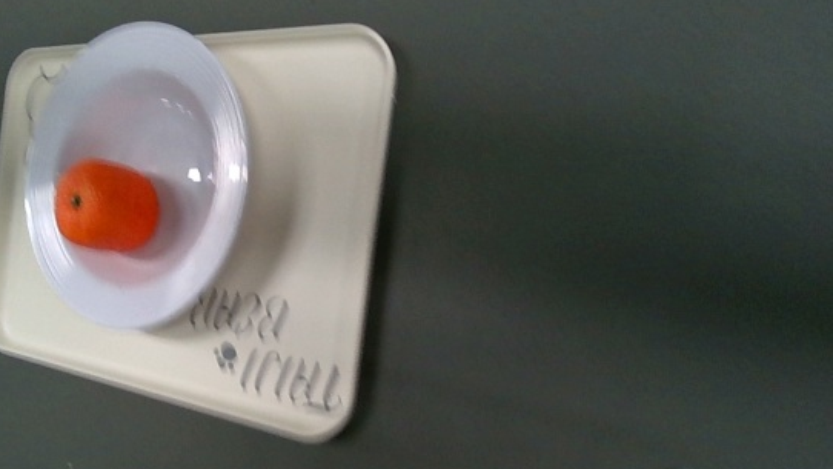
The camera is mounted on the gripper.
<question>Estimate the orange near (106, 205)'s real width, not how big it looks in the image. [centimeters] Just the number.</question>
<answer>7.1</answer>
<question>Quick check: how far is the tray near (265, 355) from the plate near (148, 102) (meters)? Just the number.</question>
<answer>0.225</answer>
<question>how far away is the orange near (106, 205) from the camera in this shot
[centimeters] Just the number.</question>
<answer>41.4</answer>
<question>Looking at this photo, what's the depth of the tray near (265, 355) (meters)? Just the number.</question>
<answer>0.412</answer>
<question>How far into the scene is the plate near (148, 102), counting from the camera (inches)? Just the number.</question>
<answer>18.4</answer>
